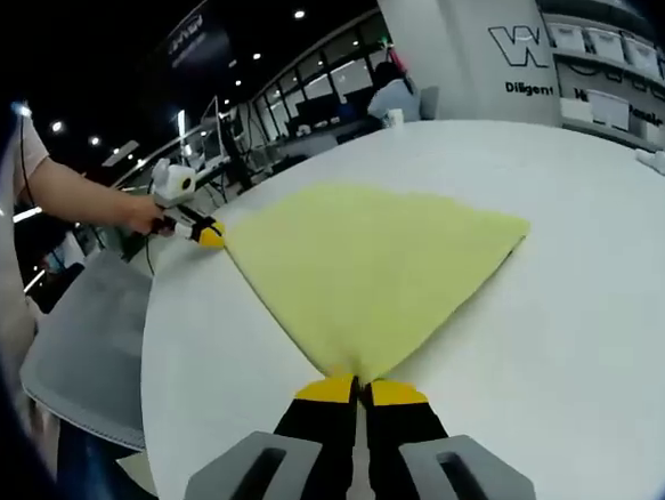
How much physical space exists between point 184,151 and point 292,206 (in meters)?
6.947

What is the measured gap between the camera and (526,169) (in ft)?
0.917

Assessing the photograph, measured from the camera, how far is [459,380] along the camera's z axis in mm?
103

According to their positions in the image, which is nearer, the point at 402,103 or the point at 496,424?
the point at 496,424

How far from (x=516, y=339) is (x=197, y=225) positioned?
1.442ft

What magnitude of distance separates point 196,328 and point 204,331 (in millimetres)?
19

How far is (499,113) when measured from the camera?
5.699 feet

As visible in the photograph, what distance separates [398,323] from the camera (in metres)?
0.142

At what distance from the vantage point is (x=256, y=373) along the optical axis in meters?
0.153

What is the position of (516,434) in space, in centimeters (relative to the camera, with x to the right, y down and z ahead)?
(8.5, 8.7, 6.3)

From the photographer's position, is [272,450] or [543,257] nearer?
[272,450]

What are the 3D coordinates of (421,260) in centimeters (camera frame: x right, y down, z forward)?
(7.1, 0.8, 18.4)

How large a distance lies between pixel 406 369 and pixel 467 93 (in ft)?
8.771

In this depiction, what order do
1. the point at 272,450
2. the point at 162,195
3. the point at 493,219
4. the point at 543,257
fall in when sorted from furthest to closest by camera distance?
the point at 162,195 → the point at 493,219 → the point at 543,257 → the point at 272,450

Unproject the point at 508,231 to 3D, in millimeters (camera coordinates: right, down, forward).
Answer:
(157, -20, 176)

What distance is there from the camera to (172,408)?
0.466 feet

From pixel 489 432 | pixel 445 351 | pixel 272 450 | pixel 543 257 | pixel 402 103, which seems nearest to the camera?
pixel 272 450

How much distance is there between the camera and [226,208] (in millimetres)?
662

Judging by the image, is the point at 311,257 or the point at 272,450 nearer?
the point at 272,450

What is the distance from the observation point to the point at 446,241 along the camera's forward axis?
0.193 m

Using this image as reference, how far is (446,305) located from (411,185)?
24.3 centimetres

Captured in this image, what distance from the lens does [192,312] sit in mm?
255

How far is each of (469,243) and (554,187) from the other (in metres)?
0.204
